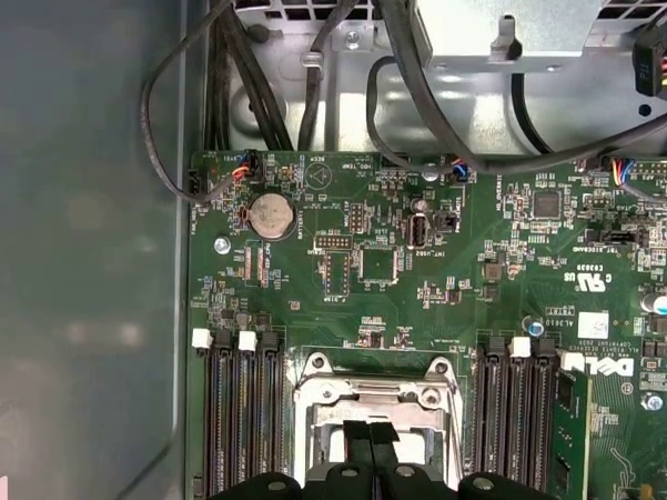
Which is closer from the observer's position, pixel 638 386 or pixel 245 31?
pixel 638 386

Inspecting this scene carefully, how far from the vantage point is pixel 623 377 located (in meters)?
0.192

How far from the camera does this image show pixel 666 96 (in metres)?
0.174

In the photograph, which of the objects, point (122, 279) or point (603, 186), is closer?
point (122, 279)

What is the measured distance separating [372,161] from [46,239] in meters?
0.130

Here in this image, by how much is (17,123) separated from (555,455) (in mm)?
223

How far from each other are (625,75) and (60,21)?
0.751ft

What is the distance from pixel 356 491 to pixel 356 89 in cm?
17.6

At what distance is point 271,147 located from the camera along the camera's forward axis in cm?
21.2

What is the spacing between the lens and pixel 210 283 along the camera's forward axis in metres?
0.205

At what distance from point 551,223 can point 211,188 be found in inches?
6.08

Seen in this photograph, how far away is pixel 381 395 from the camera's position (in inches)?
7.65

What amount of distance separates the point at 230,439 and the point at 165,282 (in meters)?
0.079

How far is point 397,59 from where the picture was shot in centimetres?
13.0

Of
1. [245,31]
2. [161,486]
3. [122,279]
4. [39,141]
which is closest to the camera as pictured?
[39,141]

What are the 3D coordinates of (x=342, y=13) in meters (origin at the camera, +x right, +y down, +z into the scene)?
(0.004, -0.102, 0.190)

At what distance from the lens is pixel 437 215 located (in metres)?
0.190

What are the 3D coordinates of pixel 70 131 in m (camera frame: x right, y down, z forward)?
(-0.077, -0.035, 0.128)

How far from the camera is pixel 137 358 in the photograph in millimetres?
168

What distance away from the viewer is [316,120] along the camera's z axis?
0.708 feet

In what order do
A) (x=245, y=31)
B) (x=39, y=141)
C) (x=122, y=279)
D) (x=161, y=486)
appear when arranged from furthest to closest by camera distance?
(x=245, y=31) > (x=161, y=486) > (x=122, y=279) > (x=39, y=141)

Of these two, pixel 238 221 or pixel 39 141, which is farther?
pixel 238 221

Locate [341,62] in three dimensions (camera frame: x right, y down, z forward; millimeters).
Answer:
(4, -91, 213)
